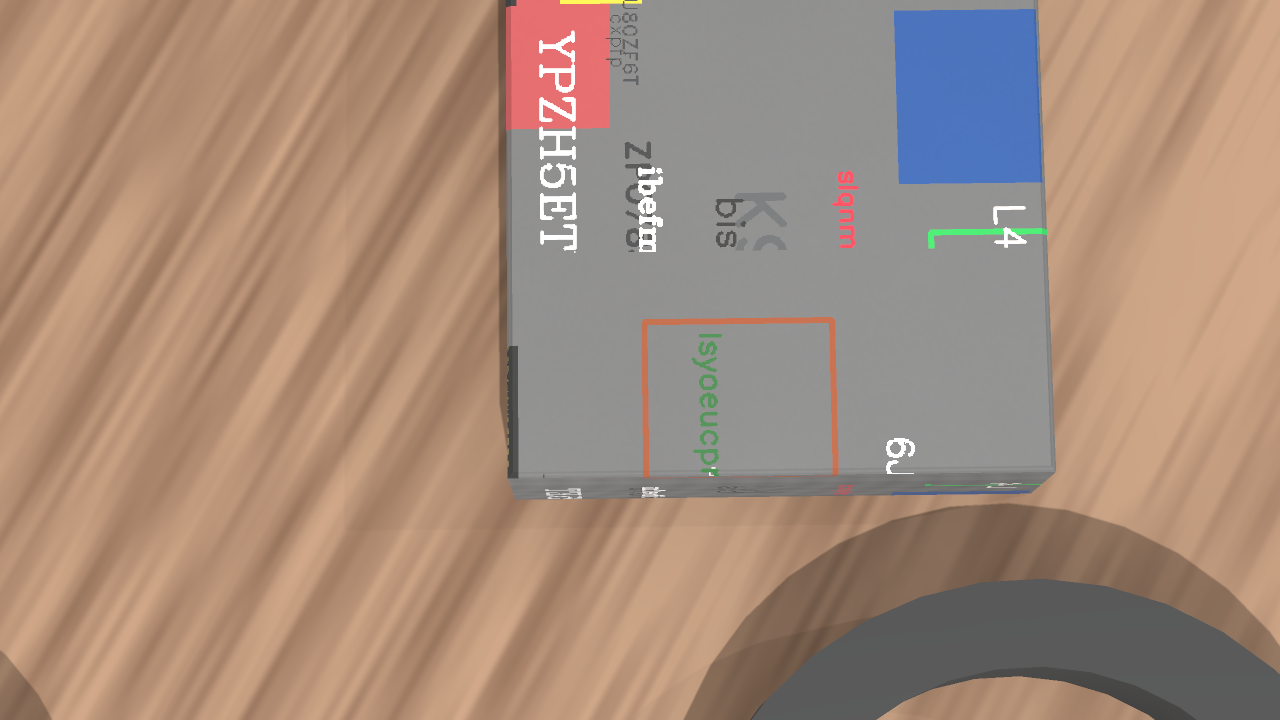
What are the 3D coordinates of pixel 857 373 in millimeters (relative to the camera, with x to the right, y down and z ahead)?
(31, 2, 386)

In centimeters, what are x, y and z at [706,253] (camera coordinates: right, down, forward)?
(0.9, -1.5, 38.9)

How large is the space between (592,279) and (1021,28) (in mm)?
72

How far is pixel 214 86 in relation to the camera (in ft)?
1.379

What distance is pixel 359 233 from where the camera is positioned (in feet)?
1.366

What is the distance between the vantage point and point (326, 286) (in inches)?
16.33

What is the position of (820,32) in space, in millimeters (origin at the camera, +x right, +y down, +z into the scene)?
(26, -47, 394)

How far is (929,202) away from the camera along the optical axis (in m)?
0.390

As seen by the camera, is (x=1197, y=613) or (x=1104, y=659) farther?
(x=1197, y=613)

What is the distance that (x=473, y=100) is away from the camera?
42.0 centimetres

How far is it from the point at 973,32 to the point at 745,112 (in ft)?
0.115

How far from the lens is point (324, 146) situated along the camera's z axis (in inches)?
16.48

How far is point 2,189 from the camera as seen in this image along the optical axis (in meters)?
0.417

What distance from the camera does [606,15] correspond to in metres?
0.394

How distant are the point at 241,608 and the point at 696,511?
69 millimetres

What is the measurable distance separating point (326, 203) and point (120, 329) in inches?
1.44

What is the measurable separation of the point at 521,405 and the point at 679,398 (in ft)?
0.073

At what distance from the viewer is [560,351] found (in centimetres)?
38.6
